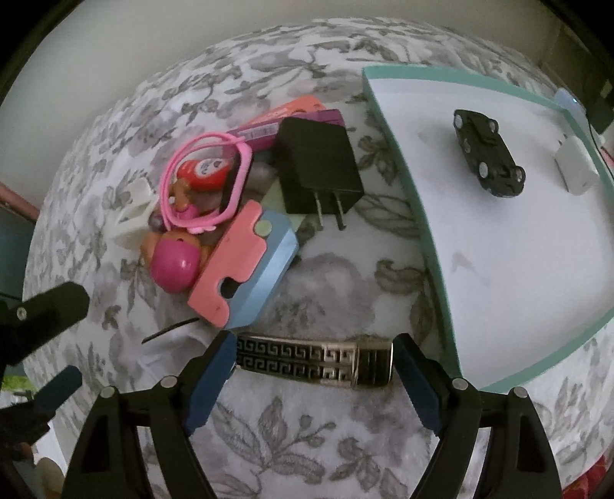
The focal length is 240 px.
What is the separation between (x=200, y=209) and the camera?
0.520 feet

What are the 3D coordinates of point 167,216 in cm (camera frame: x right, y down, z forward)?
(-8.2, -3.1, 11.4)

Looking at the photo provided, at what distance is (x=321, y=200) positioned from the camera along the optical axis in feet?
0.391

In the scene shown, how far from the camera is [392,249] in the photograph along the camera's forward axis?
13.0 cm

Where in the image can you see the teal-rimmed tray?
(425, 238)

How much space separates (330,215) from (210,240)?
7.5cm

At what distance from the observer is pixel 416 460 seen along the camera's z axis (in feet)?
0.313

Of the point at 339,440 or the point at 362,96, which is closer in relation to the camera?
the point at 339,440

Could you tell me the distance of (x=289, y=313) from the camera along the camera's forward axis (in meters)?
0.131

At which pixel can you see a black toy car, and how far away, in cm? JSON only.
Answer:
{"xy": [487, 153], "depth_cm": 10.6}

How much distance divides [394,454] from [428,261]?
11.3 cm

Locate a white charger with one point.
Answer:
[576,169]

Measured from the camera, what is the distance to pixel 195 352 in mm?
134

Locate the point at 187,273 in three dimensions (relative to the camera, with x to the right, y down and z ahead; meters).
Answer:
(-0.069, 0.002, 0.119)

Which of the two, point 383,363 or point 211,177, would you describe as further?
point 211,177

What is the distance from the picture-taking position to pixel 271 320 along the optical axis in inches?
5.18

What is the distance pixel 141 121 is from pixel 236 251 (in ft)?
1.050

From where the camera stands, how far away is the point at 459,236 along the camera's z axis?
0.123 m

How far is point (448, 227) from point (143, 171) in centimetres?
28.4
